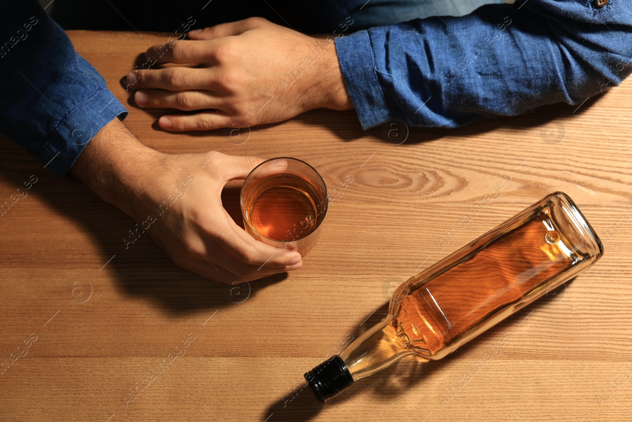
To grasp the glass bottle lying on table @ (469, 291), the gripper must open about 7.4cm.
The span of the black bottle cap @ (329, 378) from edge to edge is 3.5cm.
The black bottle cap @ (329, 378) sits 43.1cm from the camera.
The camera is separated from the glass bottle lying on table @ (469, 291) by 46.5cm.
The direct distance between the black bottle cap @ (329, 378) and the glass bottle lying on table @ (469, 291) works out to 14.8cm.
